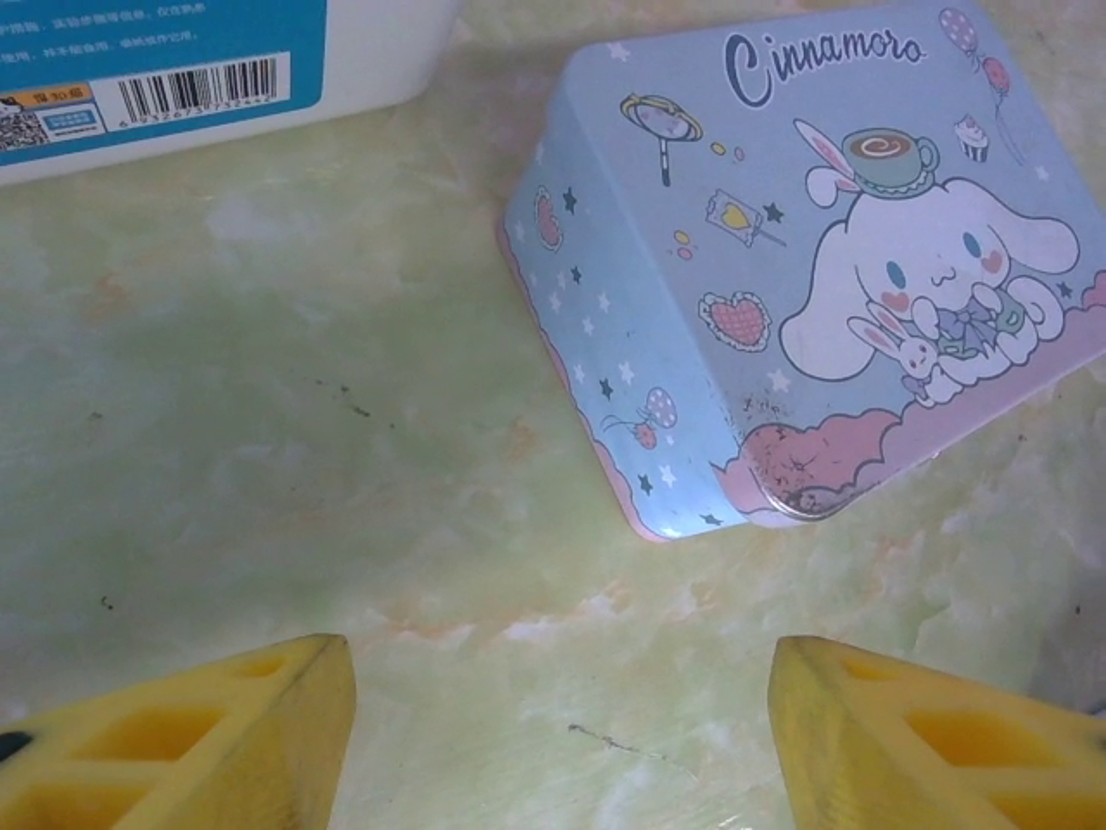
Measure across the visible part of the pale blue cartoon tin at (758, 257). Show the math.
Real size ≈ 18.4 cm
Endpoints: (550, 354), (1048, 125)
Size in pixels = √((1048 − 550)² + (354 − 125)²) = 548 px
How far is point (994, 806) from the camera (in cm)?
5.6
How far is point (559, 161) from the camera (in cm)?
17.8
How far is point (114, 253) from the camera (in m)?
0.19
